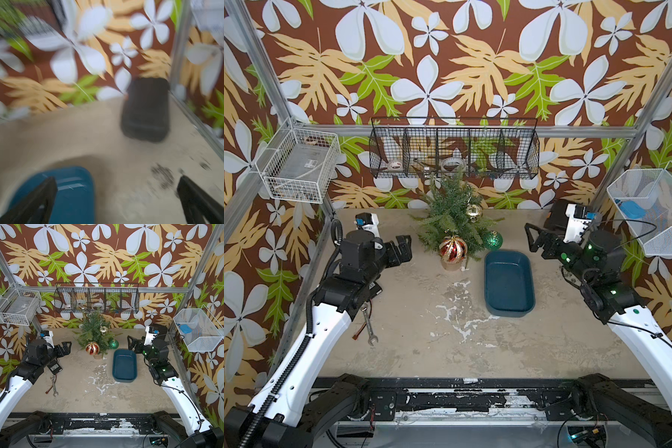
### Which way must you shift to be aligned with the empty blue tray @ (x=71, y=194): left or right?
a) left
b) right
a) left

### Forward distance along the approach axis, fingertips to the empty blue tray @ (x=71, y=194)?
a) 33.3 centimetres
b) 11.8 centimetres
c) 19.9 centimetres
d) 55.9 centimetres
b) 11.8 centimetres

